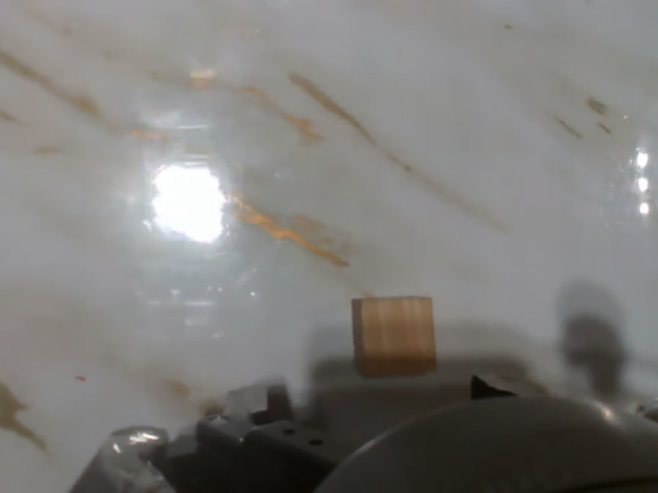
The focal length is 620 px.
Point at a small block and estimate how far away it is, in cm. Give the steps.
Position in the image: (392, 321)
Opposite edges: (392, 298), (396, 375)
Apparent size = √((396 - 392)² + (375 - 298)²) = 77 px
Real size ≈ 3.1 cm
Distance = focal length · real size / apparent size = 620 · 3.1 / 77 = 25.0 cm
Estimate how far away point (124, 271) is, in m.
0.285
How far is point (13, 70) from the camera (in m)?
0.291
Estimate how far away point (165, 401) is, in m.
0.281
